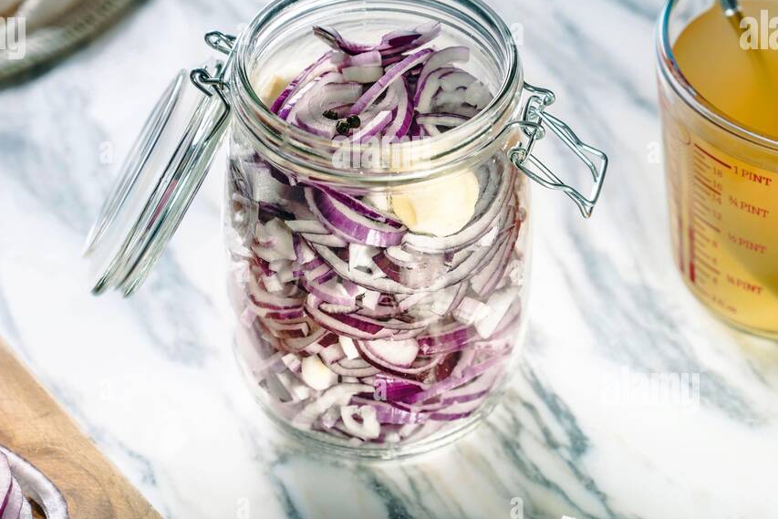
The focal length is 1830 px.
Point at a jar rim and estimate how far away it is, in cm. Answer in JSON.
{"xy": [430, 145], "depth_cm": 55.8}
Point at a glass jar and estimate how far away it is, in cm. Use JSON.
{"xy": [360, 207], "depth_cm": 57.4}
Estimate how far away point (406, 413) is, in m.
0.625
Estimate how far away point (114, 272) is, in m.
0.608
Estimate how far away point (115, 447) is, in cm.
65.8
